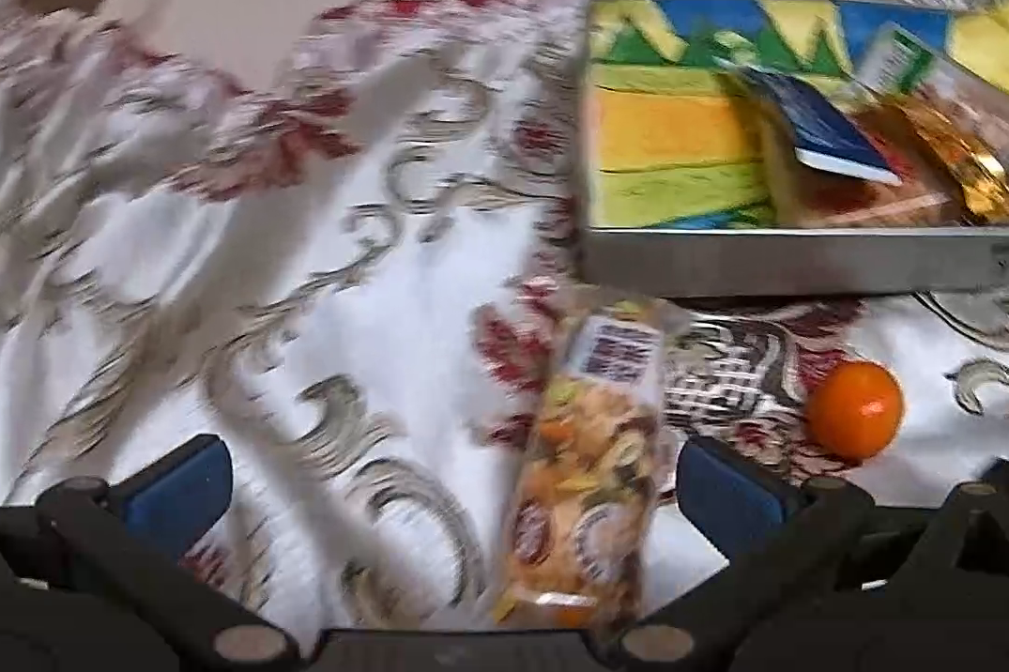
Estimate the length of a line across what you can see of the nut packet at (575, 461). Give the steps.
Physical span ≈ 4.0 cm
Edges: (527, 451), (661, 480)
Span in pixels = √((661 − 527)² + (480 − 451)²) = 137 px
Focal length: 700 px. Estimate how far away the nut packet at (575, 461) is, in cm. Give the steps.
Depth = focal length × physical span ÷ span in pixels = 700 × 4.0 ÷ 137 = 20.4 cm
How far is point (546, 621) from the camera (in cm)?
15.7
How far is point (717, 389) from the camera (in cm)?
24.5
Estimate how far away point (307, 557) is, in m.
0.183
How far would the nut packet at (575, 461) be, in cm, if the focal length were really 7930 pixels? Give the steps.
Depth = focal length × physical span ÷ span in pixels = 7930 × 4.0 ÷ 137 = 231.5 cm
